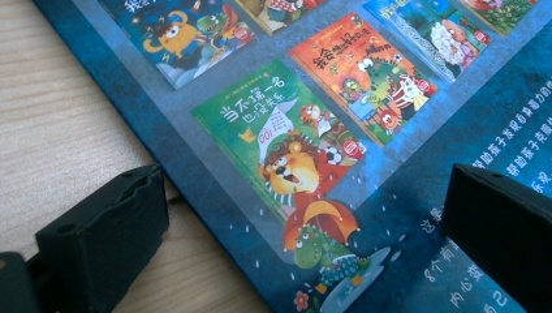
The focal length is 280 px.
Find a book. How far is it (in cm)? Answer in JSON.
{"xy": [366, 74], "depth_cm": 11.3}
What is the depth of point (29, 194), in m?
0.087
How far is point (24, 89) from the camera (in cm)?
10.1
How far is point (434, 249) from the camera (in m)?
0.084
